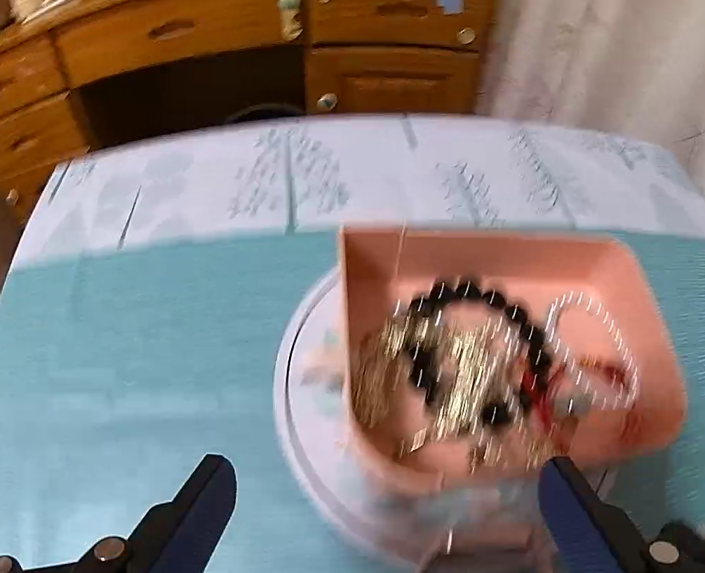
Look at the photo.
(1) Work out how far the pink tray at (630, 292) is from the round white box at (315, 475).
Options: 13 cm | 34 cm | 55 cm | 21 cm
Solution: 21 cm
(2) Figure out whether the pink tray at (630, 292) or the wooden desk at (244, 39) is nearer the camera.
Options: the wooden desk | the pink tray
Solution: the pink tray
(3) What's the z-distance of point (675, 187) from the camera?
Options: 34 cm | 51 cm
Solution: 34 cm
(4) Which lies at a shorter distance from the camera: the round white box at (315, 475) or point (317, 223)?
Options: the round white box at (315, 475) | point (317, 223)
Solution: the round white box at (315, 475)
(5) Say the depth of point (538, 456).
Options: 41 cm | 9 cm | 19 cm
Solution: 19 cm
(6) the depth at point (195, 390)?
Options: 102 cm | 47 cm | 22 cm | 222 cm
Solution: 22 cm
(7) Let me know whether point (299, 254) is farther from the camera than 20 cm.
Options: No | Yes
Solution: Yes
